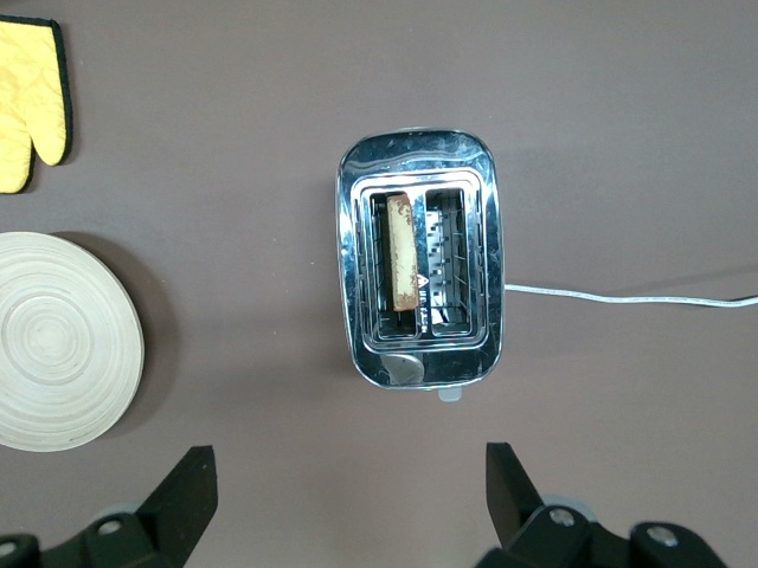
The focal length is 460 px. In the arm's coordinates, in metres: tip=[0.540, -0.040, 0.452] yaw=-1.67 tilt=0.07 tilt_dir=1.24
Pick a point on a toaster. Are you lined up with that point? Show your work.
Toaster: at (421, 272)
Going straight down, the gripper lands at: (388, 317)
Offset right in the image ≈ 0.032 m
Offset up in the image ≈ 0.044 m
Image right, in the arm's axes = (cos(yaw), sin(yaw)) = (cos(-1.67), sin(-1.67)) = (-0.099, -0.995)
Image up, in the arm's axes = (-sin(yaw), cos(yaw)) = (0.995, -0.099)
Move = offset right · image right + offset up · image up = 0.032 · (-0.099, -0.995) + 0.044 · (0.995, -0.099) = (0.041, -0.036) m
Target = tip + move = (0.540, -0.040) + (0.041, -0.036) = (0.581, -0.076) m
Distance to move = √(0.041² + (-0.036)²) = 0.055 m
Lined up (within 0.02 m)? 0.055 ≥ 0.02, so no
